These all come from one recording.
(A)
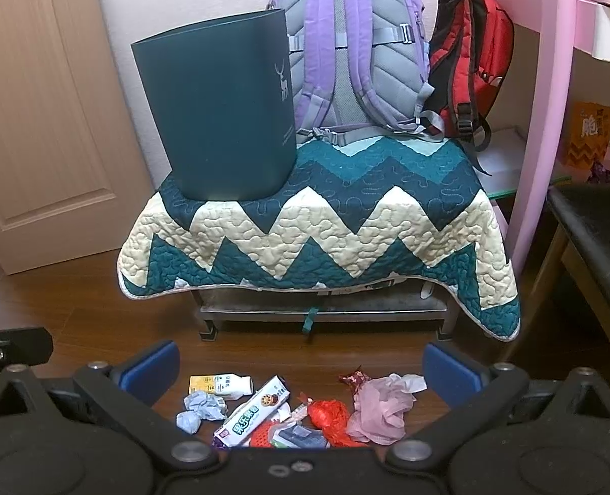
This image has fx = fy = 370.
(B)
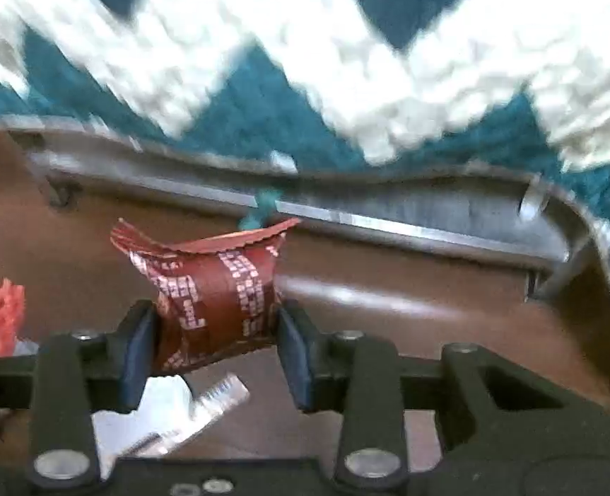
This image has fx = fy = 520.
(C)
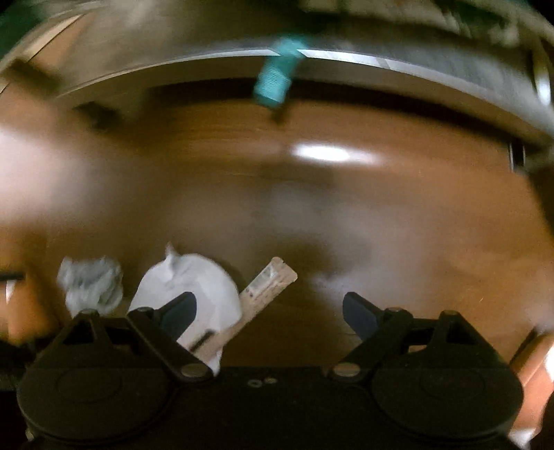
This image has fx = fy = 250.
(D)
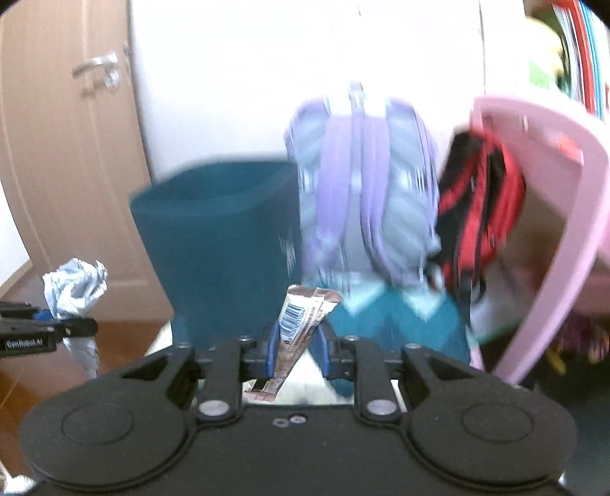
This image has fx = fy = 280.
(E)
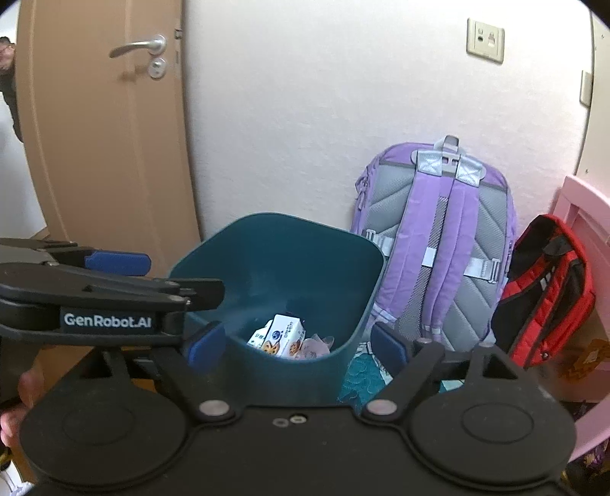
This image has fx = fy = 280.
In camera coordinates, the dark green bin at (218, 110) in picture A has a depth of 49.5 centimeters.
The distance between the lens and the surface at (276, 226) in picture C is 24.5 centimeters.
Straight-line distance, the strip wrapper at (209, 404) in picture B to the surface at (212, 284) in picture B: 38.7 centimeters.
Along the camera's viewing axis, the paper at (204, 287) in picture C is 23.6 centimeters out.
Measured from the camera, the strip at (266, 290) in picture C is 23.6 centimeters away.
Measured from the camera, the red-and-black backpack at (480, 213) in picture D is 45.8 centimeters away.
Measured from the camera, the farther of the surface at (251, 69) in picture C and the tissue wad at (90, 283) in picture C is the tissue wad at (90, 283) in picture C.
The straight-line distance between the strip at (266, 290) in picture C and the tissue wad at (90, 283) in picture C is 19.1 centimeters.
